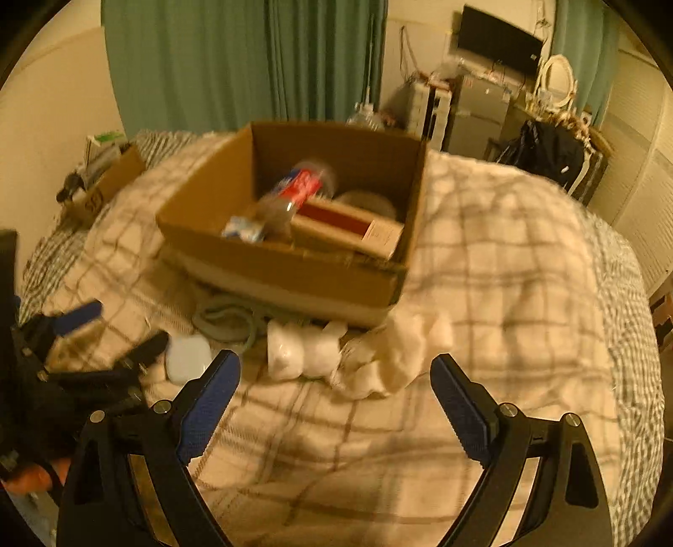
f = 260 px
### Depth check: is pixel (325, 99) in front of pixel (453, 305) from the camera's point of view? Write 1 for yes and 0 for no.
0

### Find any white bundles. Give the pixel, then the depth in centimetres.
(303, 351), 19.9 centimetres

### Guess how far the plaid-covered bed @ (496, 269) is from the lens.
About 24.4 centimetres.

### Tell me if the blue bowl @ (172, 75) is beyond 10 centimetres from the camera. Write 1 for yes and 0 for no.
No blue bowl in view.

### Which one is deeper in the image, the carton @ (348, 227) or pixel (527, 310)?
Pixel (527, 310).

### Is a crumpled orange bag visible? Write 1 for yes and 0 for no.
0

